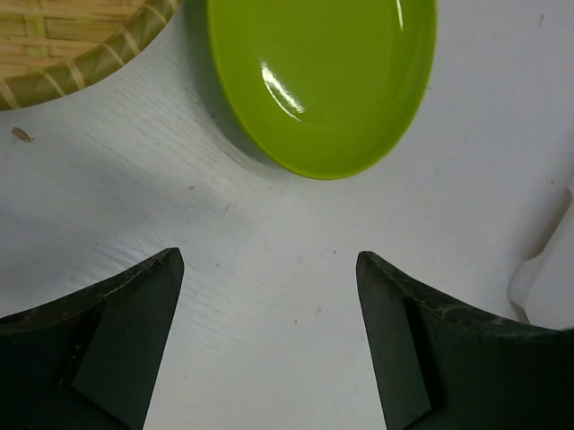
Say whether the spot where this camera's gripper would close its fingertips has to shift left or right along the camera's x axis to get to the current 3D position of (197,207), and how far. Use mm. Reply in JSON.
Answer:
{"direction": "left", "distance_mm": 37}

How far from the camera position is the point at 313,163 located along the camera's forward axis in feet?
0.641

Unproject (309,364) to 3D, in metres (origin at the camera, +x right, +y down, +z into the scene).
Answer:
(0.022, 0.110, 0.264)

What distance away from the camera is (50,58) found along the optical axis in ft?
0.378

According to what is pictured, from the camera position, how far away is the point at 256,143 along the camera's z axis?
167mm

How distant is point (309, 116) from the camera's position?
0.197 meters

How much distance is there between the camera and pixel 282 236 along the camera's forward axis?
0.215 meters

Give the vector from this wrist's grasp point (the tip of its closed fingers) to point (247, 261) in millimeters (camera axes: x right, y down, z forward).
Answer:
(-14, 8, 56)

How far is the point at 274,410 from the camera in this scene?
25.5 centimetres

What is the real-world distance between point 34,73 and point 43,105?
0.076 feet

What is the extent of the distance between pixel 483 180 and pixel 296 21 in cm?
25.3

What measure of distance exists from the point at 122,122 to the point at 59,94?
0.034 m

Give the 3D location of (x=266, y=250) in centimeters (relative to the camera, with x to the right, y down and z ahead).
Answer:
(-0.8, 1.9, 21.2)

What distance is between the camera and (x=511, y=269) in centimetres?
43.3

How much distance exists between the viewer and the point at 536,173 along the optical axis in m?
0.398

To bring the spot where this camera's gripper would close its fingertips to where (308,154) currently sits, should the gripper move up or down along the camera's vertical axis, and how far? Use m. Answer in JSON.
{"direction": "up", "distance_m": 0.052}

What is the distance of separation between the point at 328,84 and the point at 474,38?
15.5 centimetres

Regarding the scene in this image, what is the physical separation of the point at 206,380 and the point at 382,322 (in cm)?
14.4

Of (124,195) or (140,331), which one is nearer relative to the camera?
(140,331)

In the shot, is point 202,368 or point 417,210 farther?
point 417,210

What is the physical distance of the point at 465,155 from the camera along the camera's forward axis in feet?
1.002

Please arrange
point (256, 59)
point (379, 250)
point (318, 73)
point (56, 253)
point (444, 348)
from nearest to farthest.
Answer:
point (444, 348) < point (56, 253) < point (256, 59) < point (318, 73) < point (379, 250)

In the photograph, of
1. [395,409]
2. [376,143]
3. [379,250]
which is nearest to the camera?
[395,409]

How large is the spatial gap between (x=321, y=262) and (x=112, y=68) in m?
0.168

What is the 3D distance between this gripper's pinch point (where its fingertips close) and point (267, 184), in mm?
62

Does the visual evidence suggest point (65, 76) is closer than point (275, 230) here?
Yes

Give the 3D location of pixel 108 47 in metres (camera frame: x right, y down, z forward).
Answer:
(-0.060, -0.059, 0.121)
